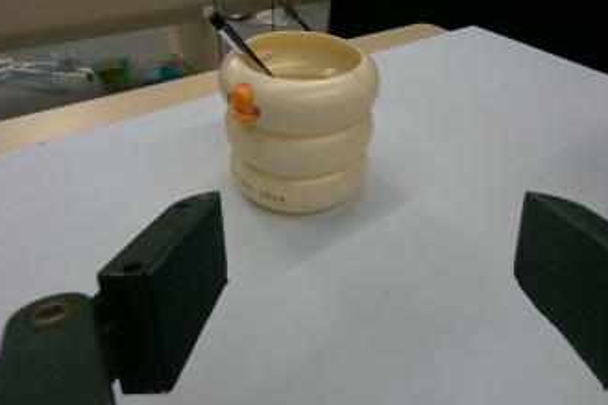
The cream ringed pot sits 22.7 cm from the camera.
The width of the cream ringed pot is 9.4 cm.
